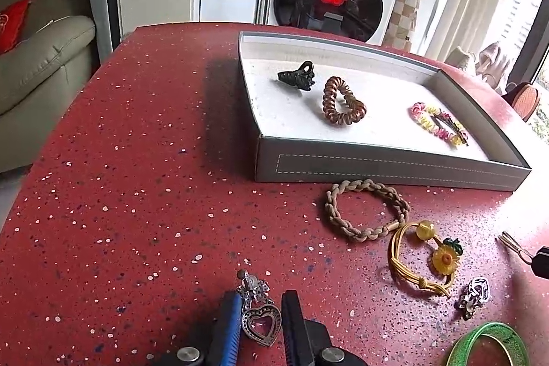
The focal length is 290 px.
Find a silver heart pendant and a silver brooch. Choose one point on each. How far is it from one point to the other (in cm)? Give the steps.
Silver heart pendant: at (261, 323), depth: about 12.7 cm
Silver brooch: at (475, 297), depth: about 14.5 cm
Offset in the image plane: about 13.8 cm
Depth offset = 14.5 - 12.7 = 1.8 cm
Straight-line distance = sqrt(offset in the image plane^2 + depth offset^2) = sqrt(13.8^2 + 1.8^2) = 13.9 cm
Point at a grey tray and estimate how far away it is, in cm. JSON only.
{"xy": [390, 170], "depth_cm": 18.6}
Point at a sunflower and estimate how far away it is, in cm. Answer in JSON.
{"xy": [446, 260], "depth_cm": 15.7}
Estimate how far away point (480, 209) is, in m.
0.203
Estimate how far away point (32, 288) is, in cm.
12.8
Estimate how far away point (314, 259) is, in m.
0.159
